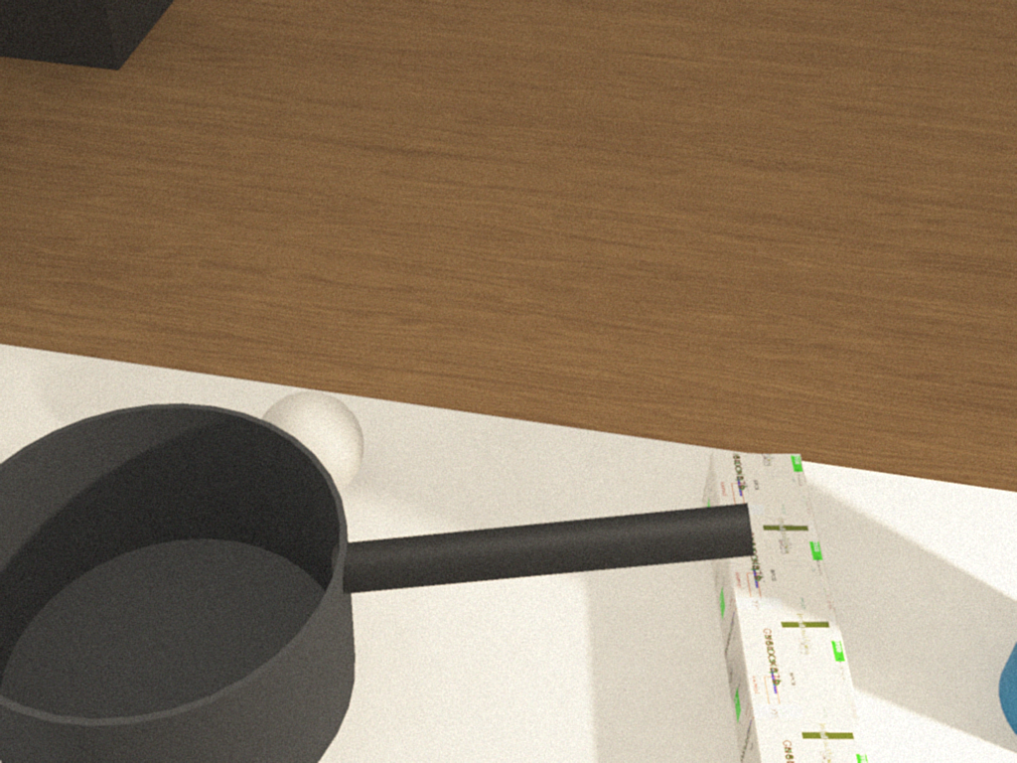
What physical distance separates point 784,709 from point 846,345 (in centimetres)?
138.6

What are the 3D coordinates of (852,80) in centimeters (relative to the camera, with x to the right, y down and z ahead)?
(63.6, -55.5, 241.3)

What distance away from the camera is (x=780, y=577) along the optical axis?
608mm

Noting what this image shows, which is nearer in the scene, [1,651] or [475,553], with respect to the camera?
[475,553]

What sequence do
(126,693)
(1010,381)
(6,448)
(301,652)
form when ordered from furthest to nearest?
(1010,381), (6,448), (126,693), (301,652)

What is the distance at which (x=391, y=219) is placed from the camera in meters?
2.079

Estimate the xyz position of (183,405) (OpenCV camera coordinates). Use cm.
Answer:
(-15.0, 1.1, 60.3)

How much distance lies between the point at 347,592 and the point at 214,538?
143mm

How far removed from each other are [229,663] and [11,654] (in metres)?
0.103

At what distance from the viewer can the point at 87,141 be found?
7.296ft

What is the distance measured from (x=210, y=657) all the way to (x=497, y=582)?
143 millimetres

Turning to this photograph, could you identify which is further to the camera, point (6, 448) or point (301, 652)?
point (6, 448)

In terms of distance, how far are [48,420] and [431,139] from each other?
5.204 ft

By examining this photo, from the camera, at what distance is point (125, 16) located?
238.3cm

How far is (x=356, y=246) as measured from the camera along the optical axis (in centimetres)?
202.5

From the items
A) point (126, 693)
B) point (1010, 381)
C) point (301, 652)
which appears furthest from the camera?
point (1010, 381)

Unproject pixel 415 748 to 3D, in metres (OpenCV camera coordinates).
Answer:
(-0.041, 0.164, 0.583)

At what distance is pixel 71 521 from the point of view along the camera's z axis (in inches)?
24.45

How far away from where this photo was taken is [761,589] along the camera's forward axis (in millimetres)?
602

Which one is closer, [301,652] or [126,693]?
[301,652]

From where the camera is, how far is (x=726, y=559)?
0.619 metres

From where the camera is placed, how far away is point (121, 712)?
58.9 centimetres

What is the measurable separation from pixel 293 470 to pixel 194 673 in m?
0.105
